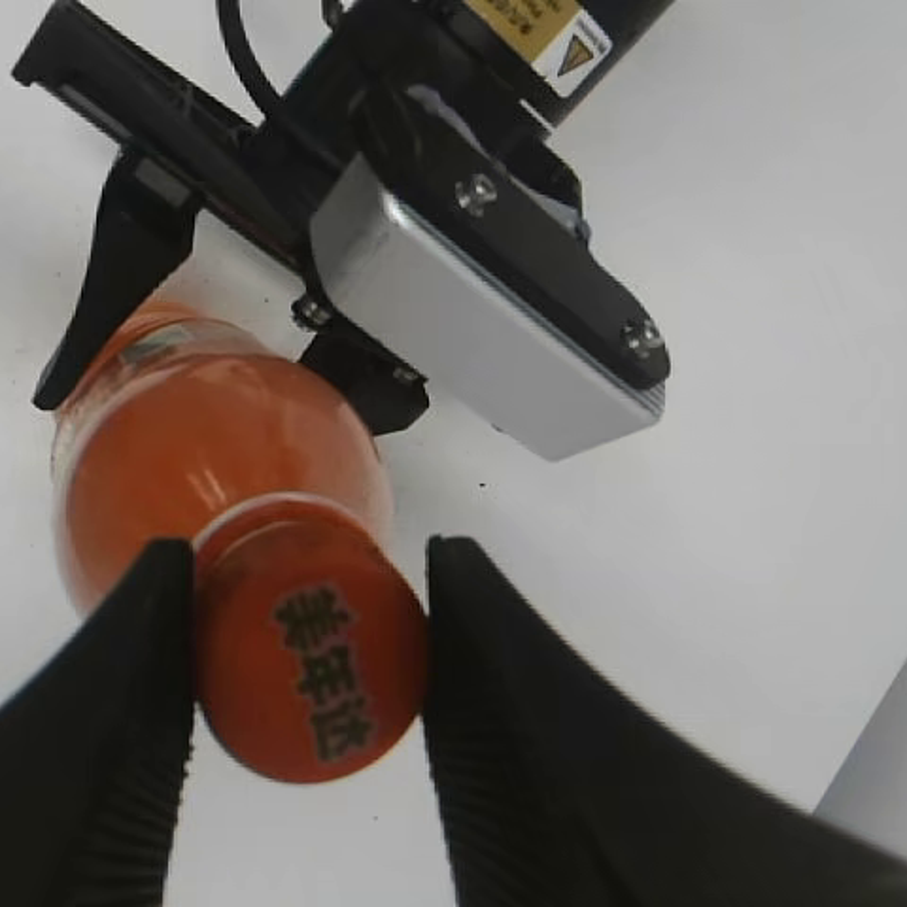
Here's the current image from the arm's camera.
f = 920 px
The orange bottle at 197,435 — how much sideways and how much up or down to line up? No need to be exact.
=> 2 centimetres to the left; 1 centimetre up
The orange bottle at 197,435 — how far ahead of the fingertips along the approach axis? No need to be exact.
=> 3 centimetres
